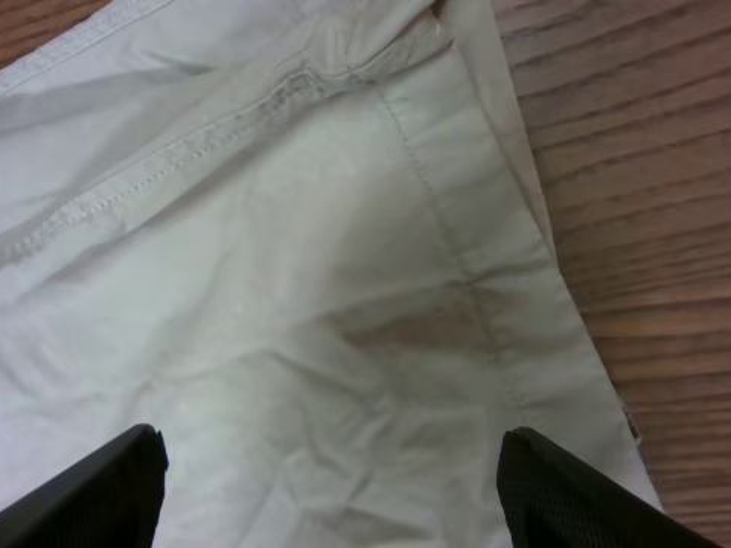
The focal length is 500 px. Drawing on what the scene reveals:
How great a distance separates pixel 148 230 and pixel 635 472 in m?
0.216

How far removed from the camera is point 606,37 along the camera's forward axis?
0.544ft

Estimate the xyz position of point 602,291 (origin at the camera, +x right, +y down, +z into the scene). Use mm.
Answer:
(85, 6, 185)

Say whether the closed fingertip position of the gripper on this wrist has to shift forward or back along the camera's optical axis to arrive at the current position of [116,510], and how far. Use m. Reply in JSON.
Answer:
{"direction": "back", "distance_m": 0.022}

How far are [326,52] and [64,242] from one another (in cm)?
13.7

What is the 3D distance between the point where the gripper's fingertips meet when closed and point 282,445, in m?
0.126

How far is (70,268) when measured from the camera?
20.7 cm

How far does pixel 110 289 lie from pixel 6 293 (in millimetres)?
53

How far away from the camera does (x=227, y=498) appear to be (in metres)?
0.220

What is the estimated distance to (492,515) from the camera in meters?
0.205

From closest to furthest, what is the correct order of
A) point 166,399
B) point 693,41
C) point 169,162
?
point 693,41 < point 169,162 < point 166,399

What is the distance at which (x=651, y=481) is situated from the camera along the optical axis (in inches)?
7.83

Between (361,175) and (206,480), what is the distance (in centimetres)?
15.3

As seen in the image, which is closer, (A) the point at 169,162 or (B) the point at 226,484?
(A) the point at 169,162

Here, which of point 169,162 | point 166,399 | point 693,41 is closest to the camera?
point 693,41

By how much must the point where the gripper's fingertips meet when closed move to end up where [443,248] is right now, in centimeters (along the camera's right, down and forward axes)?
(3.6, -4.4, 9.0)

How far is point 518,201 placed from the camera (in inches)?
7.05

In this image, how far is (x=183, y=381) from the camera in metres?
0.212

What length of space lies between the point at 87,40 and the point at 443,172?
14.8cm

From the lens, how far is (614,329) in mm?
187

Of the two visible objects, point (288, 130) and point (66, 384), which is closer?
point (288, 130)

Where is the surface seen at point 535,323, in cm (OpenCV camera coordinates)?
(6.3, 1.8, 18.8)

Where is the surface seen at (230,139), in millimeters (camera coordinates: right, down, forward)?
(-52, -52, 186)

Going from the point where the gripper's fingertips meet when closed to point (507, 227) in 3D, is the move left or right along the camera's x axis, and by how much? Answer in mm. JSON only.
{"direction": "right", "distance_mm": 58}

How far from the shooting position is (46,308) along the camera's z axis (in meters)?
0.213

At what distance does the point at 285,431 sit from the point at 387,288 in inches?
3.04
